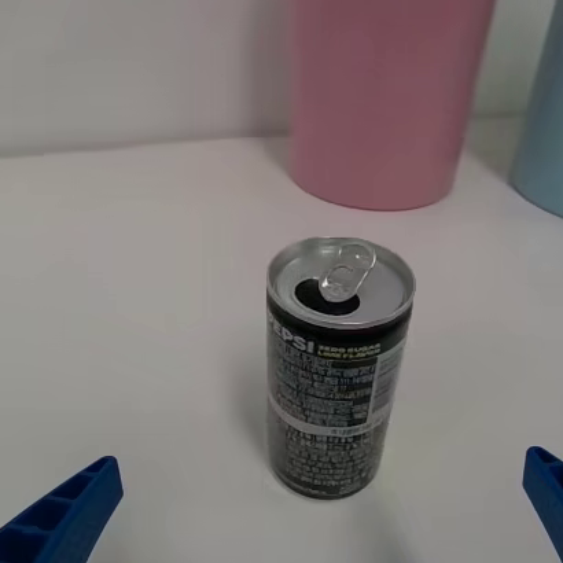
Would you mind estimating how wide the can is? 1.9 inches.
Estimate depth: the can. 6.8 inches.
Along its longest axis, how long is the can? 4.4 inches.
